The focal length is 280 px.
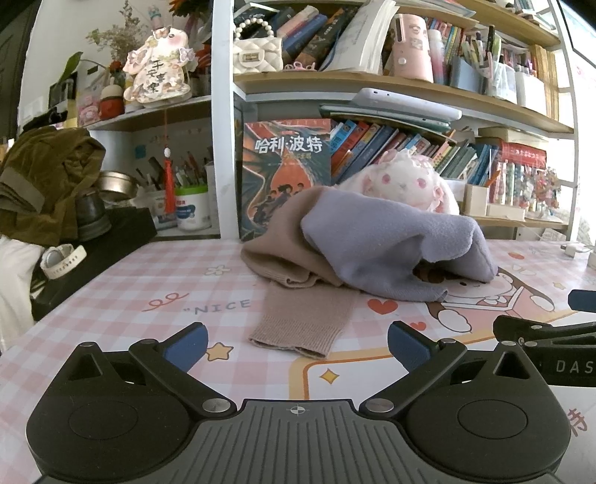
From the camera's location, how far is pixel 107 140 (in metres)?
0.610

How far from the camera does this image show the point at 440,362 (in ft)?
0.245

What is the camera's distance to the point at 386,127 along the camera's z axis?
545 millimetres

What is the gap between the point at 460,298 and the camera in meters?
0.295

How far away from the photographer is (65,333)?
8.76 inches

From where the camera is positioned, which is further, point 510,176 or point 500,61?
point 510,176

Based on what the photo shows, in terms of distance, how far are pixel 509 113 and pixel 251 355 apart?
74.6cm

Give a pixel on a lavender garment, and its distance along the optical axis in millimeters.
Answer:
(372,242), 258 millimeters

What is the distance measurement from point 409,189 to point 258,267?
28.0 centimetres

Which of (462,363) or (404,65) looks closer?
(462,363)

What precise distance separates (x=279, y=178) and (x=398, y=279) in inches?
11.10

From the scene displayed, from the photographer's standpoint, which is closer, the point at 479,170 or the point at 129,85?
the point at 129,85

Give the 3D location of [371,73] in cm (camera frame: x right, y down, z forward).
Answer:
(13.3, -33.7, 41.7)

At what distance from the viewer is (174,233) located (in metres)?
0.590

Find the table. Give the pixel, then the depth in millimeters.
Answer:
[111,298], 306 millimeters

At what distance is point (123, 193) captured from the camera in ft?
1.811

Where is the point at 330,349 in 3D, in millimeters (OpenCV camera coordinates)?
(27, 78, 226)

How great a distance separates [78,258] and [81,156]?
10.08 inches

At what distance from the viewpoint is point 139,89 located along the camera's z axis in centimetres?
41.7
